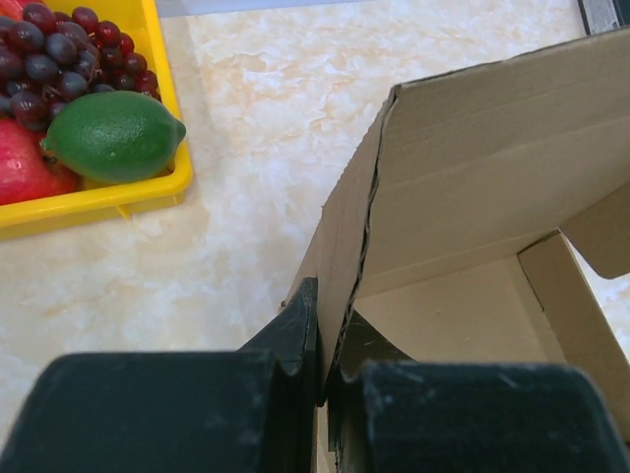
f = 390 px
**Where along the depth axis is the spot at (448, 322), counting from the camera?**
Maybe 0.35 metres.

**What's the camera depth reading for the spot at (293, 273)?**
Looks like 0.35 metres.

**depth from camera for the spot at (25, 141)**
It's roughly 0.28 metres from the lens.

